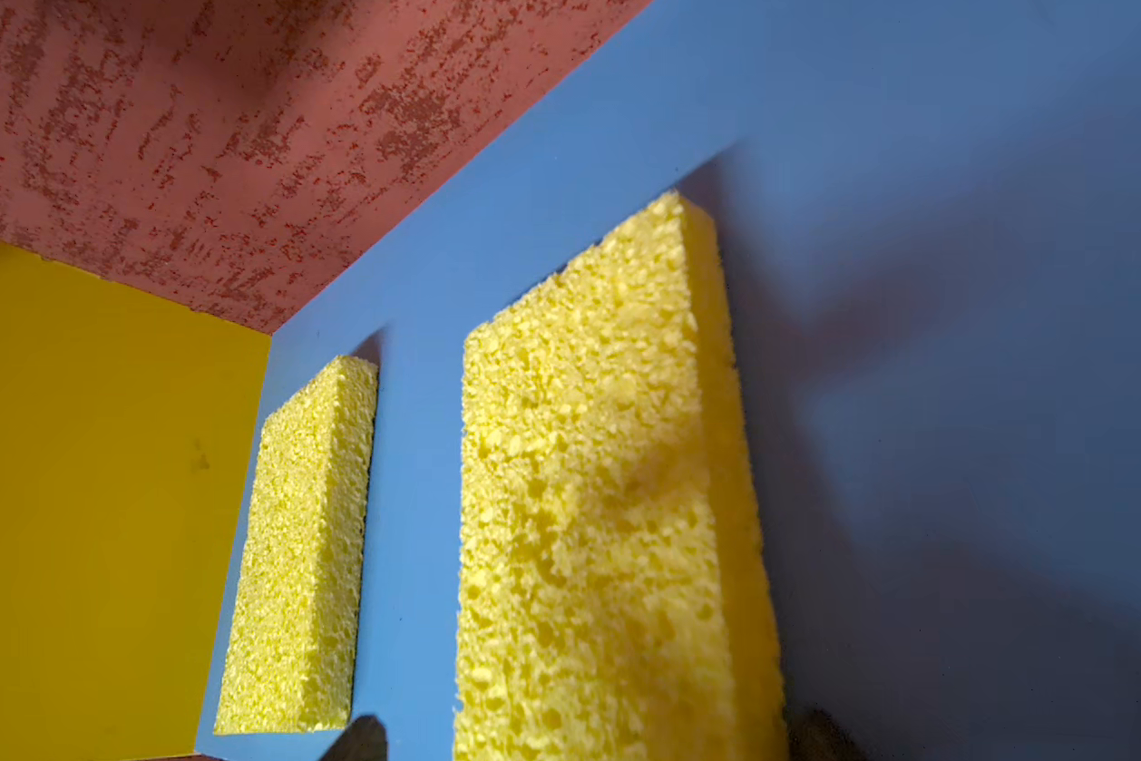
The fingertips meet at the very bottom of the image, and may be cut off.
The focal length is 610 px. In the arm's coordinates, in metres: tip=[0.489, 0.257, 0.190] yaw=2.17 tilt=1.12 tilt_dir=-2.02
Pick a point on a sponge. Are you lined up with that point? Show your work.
Sponge: pixel (619, 736)
Where the gripper would land if lowered vertically: (611, 748)
Offset right in the image: about 0.002 m
Offset up in the image: about 0.002 m
Image right, in the arm's axes = (cos(yaw), sin(yaw)) = (cos(2.17), sin(2.17)) = (-0.564, 0.826)
Image up, in the arm's axes = (-sin(yaw), cos(yaw)) = (-0.826, -0.564)
Move = offset right * image right + offset up * image up = 0.002 * (-0.564, 0.826) + 0.002 * (-0.826, -0.564) = (-0.003, 0.001) m
New position = tip + move = (0.489, 0.257) + (-0.003, 0.001) = (0.486, 0.258) m
Length of the move = sqrt((-0.003)^2 + 0.001^2) = 0.003 m
Lined up (within 0.02 m)? 0.003 < 0.02, so yes
